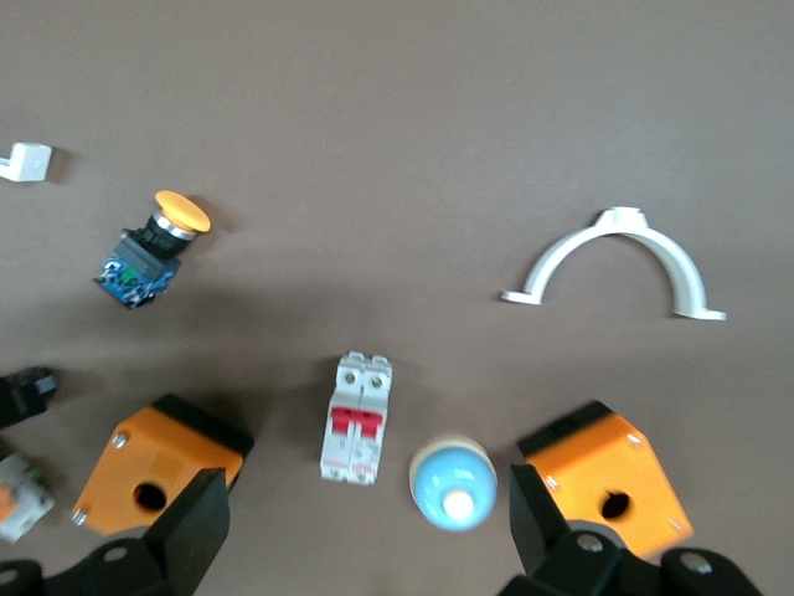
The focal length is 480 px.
The circuit breaker at pixel (359, 419) lies roughly 12.3 cm from the fingertips.
